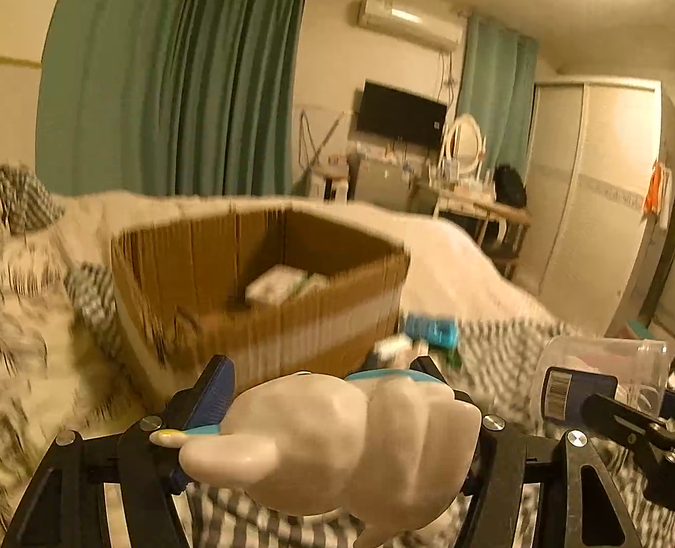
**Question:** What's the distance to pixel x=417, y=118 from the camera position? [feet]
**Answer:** 7.3

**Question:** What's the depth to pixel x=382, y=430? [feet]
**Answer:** 0.2

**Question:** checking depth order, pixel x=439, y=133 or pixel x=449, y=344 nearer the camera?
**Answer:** pixel x=449, y=344

